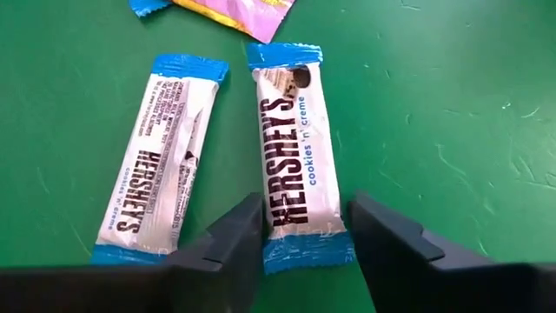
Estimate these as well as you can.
Question: Find the distance between the surface at (423, 25) and the camera. No need to be exact. Don't use digits.
Answer: fourteen centimetres

Question: Find the distance between the surface at (370, 69) and the camera. No need to be exact. Don't use digits.
Answer: thirteen centimetres

Question: Find the distance between the surface at (427, 176) and the camera. No need to be exact. Don't use digits.
Answer: eleven centimetres

